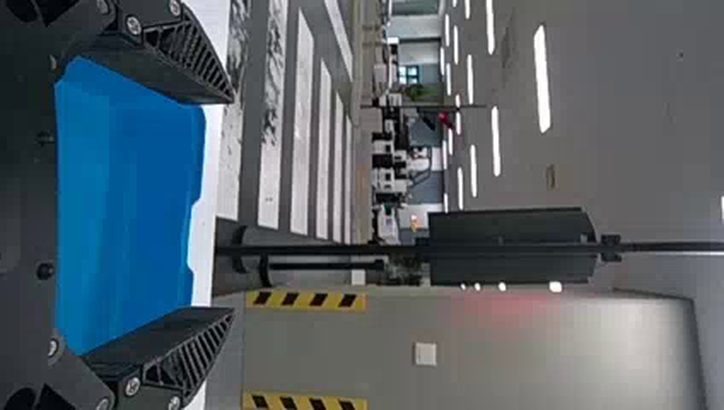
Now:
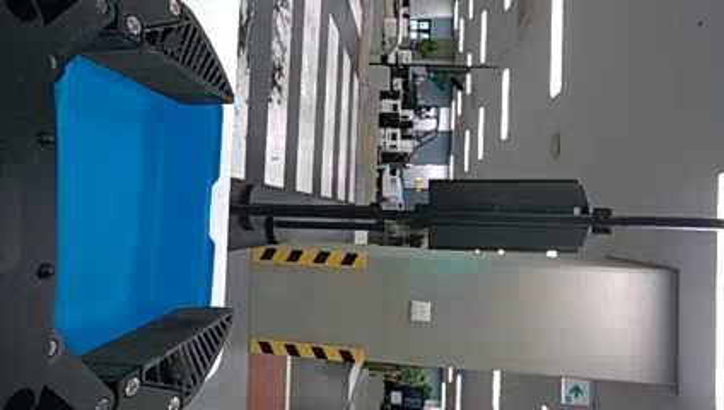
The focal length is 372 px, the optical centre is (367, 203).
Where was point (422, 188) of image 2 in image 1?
[418, 228]
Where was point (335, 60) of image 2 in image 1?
[328, 101]
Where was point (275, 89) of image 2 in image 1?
[269, 130]
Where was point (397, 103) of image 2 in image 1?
[389, 144]
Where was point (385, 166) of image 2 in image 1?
[379, 206]
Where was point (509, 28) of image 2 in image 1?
[495, 70]
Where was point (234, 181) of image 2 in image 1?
[226, 221]
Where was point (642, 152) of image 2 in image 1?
[639, 180]
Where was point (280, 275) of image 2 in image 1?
[276, 321]
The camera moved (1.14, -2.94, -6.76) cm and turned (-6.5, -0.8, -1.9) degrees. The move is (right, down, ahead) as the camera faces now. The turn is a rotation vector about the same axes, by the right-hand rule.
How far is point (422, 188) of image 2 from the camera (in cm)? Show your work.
Same point in image 1: (418, 228)
Lens distortion: small
Corrected for the turn = (418, 228) rotated by (6.5, 0.8, 1.9) degrees = (423, 188)
Parallax in x = 423 - 422 = 1 px, too small to triangulate
Estimated depth ≈ 1059.4 cm
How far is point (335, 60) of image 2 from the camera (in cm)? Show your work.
Same point in image 1: (328, 101)
Lens distortion: small
Corrected for the turn = (328, 101) rotated by (6.5, 0.8, 1.9) degrees = (336, 53)
Parallax in y = 53 - 60 = -7 px, too small to triangulate
Estimated depth ≈ 479.6 cm
